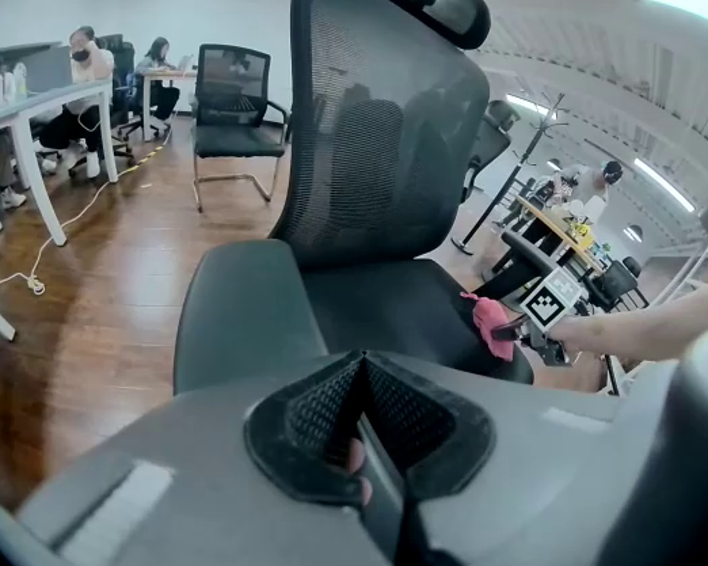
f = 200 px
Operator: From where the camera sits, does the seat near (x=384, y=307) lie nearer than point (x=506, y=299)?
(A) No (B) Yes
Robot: B
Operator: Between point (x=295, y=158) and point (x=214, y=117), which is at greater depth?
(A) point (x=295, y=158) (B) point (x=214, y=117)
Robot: B
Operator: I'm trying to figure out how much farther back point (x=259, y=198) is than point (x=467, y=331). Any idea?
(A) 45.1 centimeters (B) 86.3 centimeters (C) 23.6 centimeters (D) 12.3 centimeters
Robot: B
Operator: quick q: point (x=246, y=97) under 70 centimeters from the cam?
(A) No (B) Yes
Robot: A
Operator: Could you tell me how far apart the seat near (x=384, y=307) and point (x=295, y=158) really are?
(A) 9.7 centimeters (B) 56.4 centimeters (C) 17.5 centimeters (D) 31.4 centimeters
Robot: D
